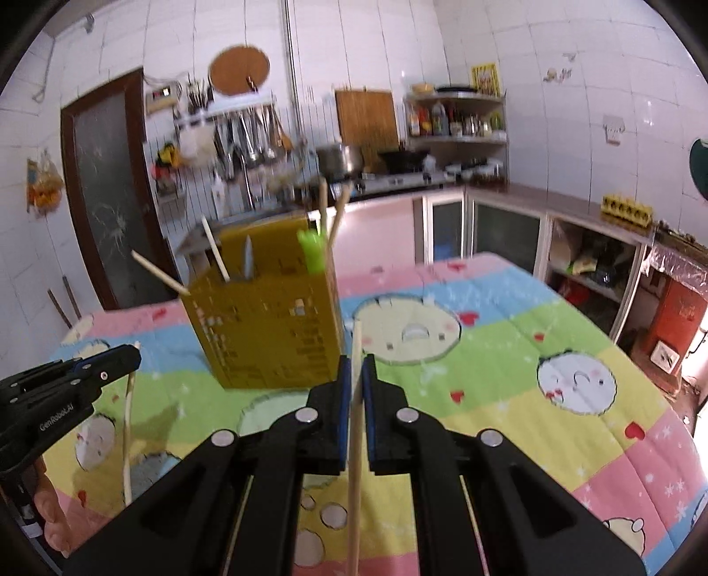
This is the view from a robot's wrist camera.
What distance is the point at (566, 272) from the camera at? Measure in cm. Round it. Format: JSON
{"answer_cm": 104}

From where this photo was taken, how far away is the point at (418, 134)? Measure in cm. Round it. Format: JSON
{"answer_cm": 171}

Using depth, how far is the point at (418, 134) from the point at (544, 462)? Measure in cm. Round it. Format: JSON
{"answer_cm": 203}

Give the 3D distance separating the point at (566, 272) and the point at (255, 441). Measure in cm. Round it. Format: JSON
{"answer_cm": 144}

